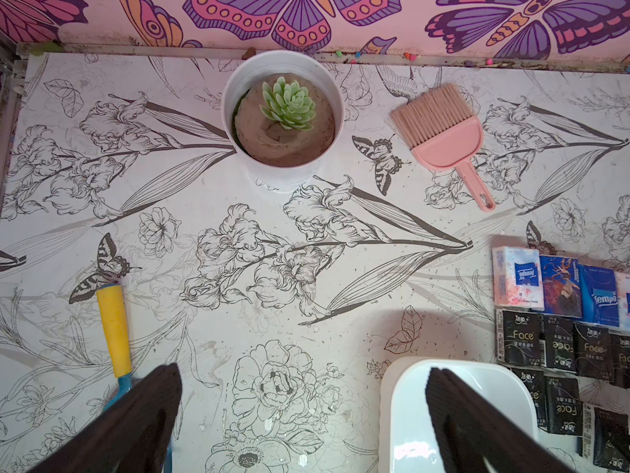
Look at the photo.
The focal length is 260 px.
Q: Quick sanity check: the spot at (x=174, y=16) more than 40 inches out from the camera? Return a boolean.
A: False
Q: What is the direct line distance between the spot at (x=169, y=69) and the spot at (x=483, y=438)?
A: 19.9 inches
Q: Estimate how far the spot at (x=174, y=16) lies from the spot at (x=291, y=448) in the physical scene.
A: 22.6 inches
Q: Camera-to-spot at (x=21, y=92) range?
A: 14.8 inches
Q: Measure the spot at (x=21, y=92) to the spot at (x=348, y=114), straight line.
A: 19.3 inches
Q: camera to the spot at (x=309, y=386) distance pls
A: 13.4 inches
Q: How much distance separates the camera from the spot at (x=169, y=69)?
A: 15.4 inches
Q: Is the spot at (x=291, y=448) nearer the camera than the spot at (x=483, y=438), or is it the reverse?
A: The spot at (x=483, y=438)
